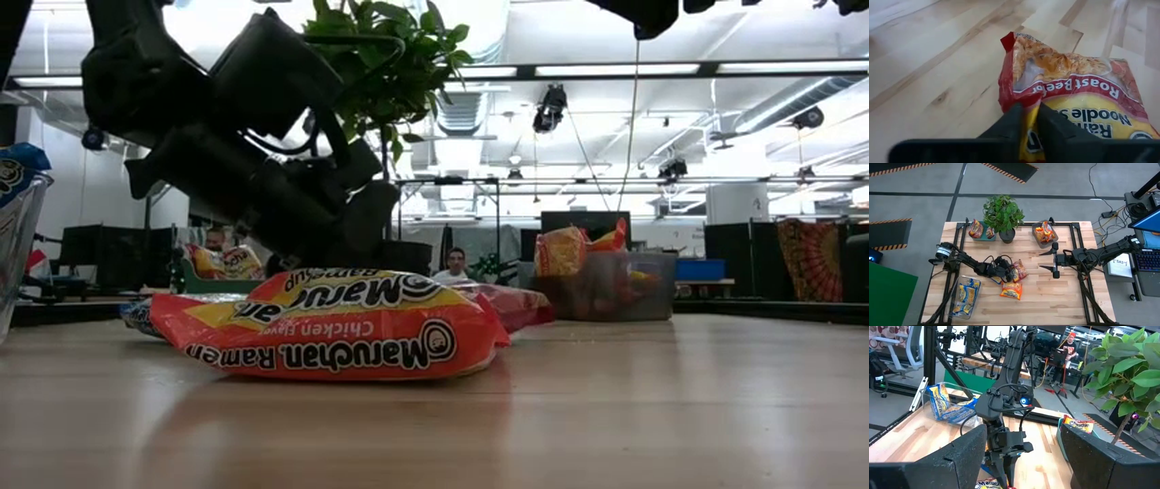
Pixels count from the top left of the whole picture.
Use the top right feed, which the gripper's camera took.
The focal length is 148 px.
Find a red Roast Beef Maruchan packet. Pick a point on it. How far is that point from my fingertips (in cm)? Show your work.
Where the fingertips would meet: at (1029, 108), depth ≈ 11.0 cm
Red Roast Beef Maruchan packet: at (1073, 86), depth ≈ 9.8 cm
Ahead = object depth - fingertip depth = 9.8 - 11.0 = -1.2 cm
Right of the fingertips ≈ 2.9 cm
Down from the fingertips ≈ -1.7 cm
Total distance = √(ahead² + right² + down²) = √((-1.2)² + 2.9² + (-1.7)²) = 3.6 cm
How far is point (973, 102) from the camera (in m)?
0.134
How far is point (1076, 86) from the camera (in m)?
0.097
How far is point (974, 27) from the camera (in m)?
0.205
